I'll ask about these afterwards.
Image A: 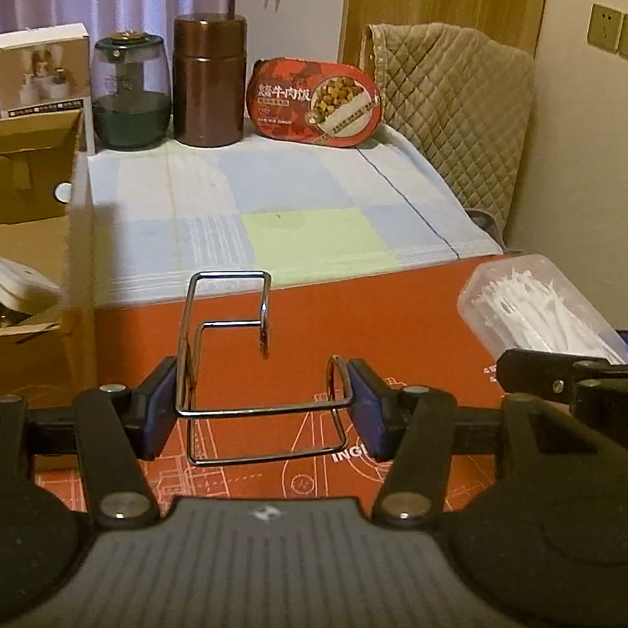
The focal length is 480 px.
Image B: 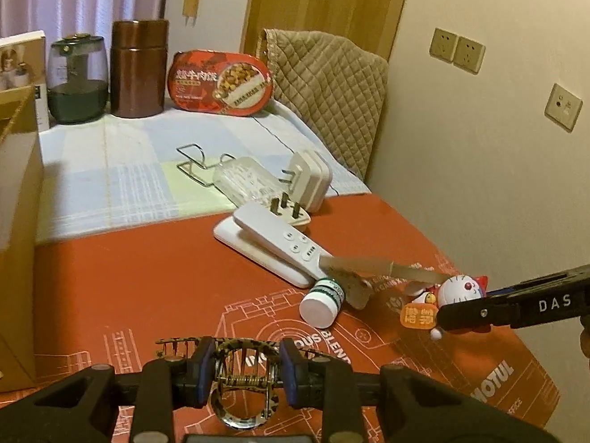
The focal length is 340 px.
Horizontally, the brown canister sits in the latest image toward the left.
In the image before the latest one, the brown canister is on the left.
